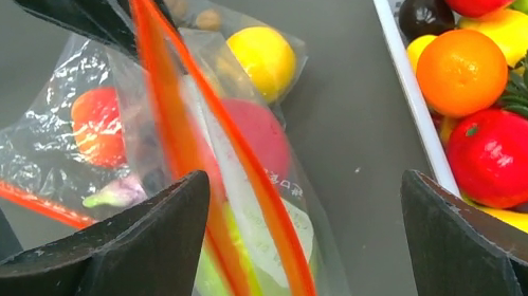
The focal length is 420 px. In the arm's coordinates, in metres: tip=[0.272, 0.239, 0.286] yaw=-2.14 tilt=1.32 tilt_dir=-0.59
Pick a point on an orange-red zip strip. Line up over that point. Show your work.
Orange-red zip strip: at (194, 152)
Going straight down, the gripper lands at: (284, 268)
Offset right in the image ≈ -0.041 m
Offset up in the image ≈ 0.012 m
Image right, in the arm's axes = (cos(yaw), sin(yaw)) = (cos(-2.14), sin(-2.14)) = (-0.539, -0.842)
Image up, in the arm's axes = (-sin(yaw), cos(yaw)) = (0.842, -0.539)
Move = offset right × image right + offset up × image up = -0.041 × (-0.539, -0.842) + 0.012 × (0.842, -0.539) = (0.032, 0.028) m
Goal = tip + move = (0.272, 0.239) + (0.032, 0.028) = (0.304, 0.267) m
Distance to move = √(0.032² + 0.028²) = 0.043 m
Lined up before moving (within 0.02 m)? 0.043 ≥ 0.02, so no
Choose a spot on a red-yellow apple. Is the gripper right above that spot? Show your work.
Red-yellow apple: at (96, 124)
Going straight down, the gripper lands at: (284, 268)
Offset right in the image ≈ -0.169 m
Offset up in the image ≈ 0.109 m
Image right, in the arm's axes = (cos(yaw), sin(yaw)) = (cos(-2.14), sin(-2.14)) = (-0.539, -0.842)
Image up, in the arm's axes = (-sin(yaw), cos(yaw)) = (0.842, -0.539)
Move = offset right × image right + offset up × image up = -0.169 × (-0.539, -0.842) + 0.109 × (0.842, -0.539) = (0.183, 0.084) m
Goal = tip + move = (0.272, 0.239) + (0.183, 0.084) = (0.455, 0.323) m
Distance to move = √(0.183² + 0.084²) = 0.201 m
Lined up (within 0.02 m)? 0.201 ≥ 0.02, so no
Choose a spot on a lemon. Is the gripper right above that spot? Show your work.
Lemon: at (263, 57)
Going straight down, the gripper lands at: (284, 268)
Offset right in the image ≈ -0.028 m
Offset up in the image ≈ 0.183 m
Image right, in the arm's axes = (cos(yaw), sin(yaw)) = (cos(-2.14), sin(-2.14)) = (-0.539, -0.842)
Image up, in the arm's axes = (-sin(yaw), cos(yaw)) = (0.842, -0.539)
Move = offset right × image right + offset up × image up = -0.028 × (-0.539, -0.842) + 0.183 × (0.842, -0.539) = (0.169, -0.075) m
Goal = tip + move = (0.272, 0.239) + (0.169, -0.075) = (0.441, 0.164) m
Distance to move = √(0.169² + (-0.075)²) = 0.185 m
Lined up (within 0.02 m)? 0.185 ≥ 0.02, so no
